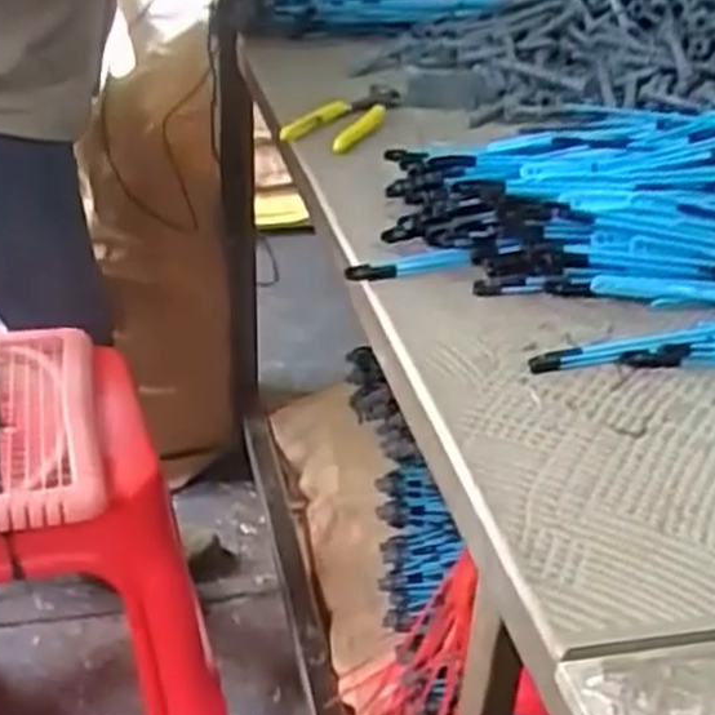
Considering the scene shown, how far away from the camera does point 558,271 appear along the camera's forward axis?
648 millimetres

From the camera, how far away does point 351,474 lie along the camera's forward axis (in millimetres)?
1392

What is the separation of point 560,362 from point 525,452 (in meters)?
0.09

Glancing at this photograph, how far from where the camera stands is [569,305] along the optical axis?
0.66m

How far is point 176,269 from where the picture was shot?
1528 mm

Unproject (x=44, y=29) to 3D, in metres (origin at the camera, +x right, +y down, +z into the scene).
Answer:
(-0.315, -0.329, 1.044)

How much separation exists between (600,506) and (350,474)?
92.4 cm

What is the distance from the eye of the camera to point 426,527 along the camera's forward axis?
123.9 centimetres

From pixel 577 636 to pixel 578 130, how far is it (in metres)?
0.46

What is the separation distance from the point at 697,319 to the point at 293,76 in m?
0.69

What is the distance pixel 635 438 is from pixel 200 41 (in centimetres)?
94.6

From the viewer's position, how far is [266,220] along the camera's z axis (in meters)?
2.54

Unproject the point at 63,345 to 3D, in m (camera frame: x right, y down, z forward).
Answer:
(-0.329, -0.013, 1.136)

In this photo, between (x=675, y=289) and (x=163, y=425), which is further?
(x=163, y=425)

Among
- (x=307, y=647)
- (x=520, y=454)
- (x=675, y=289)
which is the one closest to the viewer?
(x=520, y=454)

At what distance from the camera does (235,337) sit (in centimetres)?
160.4

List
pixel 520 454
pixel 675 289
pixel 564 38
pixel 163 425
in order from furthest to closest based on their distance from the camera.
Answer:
pixel 163 425, pixel 564 38, pixel 675 289, pixel 520 454

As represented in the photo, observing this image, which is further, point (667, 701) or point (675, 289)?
point (675, 289)

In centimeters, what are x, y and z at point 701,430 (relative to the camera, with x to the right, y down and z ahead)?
(18.1, 3.9, 53.9)

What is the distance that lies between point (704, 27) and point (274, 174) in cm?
147.8

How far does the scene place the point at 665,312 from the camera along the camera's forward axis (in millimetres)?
644

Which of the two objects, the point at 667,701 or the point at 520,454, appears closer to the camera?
the point at 667,701

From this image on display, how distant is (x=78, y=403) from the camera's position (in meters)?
1.07
